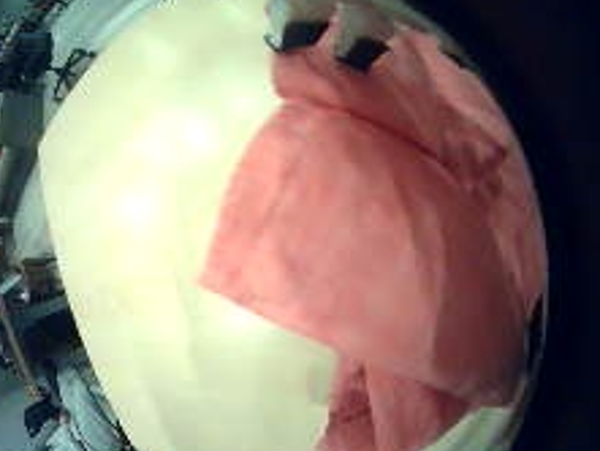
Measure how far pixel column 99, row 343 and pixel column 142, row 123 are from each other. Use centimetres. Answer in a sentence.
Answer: A string stretched from pixel column 99, row 343 to pixel column 142, row 123 would measure 29.4 centimetres.
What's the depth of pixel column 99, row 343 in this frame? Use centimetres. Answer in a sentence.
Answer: Relative to the camera, pixel column 99, row 343 sits at a depth of 14.7 centimetres.
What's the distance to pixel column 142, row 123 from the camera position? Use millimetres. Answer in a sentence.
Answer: In this image, the depth of pixel column 142, row 123 is roughly 147 millimetres.
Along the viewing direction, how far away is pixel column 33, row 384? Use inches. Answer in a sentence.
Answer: The camera sees pixel column 33, row 384 at a depth of 4.7 inches.
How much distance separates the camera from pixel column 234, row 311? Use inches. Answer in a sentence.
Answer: Pixel column 234, row 311 appears at a camera distance of 5.5 inches.
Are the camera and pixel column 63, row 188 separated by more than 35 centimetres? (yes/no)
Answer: no
